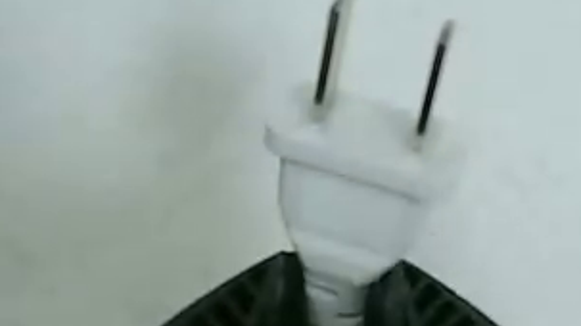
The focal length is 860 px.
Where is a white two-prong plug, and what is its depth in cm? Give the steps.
Pixel: (367, 165)
Edge pixels: (266, 132), (422, 215)
Size in pixels = √((422 - 266)² + (215 - 132)²) = 177 px
Physical size ≈ 2.4 cm
Distance from the camera = focal length × physical size / size in pixels = 860 × 2.4 / 177 = 11.7 cm
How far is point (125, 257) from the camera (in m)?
0.170
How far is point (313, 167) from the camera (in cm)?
11.5
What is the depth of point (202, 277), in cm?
17.0
